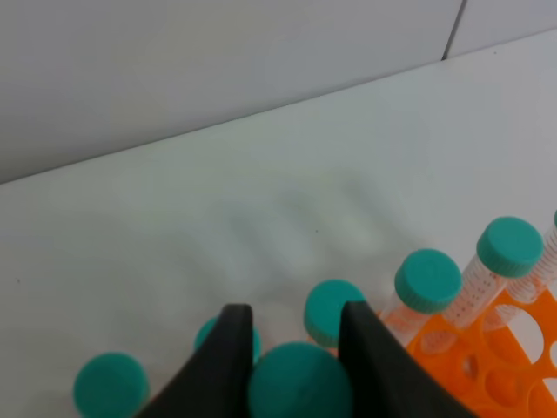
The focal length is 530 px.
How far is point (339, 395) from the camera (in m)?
0.097
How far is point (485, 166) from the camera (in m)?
0.393
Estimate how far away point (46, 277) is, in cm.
33.5
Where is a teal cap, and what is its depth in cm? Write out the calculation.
Position in the image: (298, 380)
Edges: (250, 380), (348, 380)
Size in pixels = 348 - 250 = 98 px
Real size: about 1.8 cm
Depth = focal length * real size / size in pixels = 530 * 1.8 / 98 = 9.7 cm
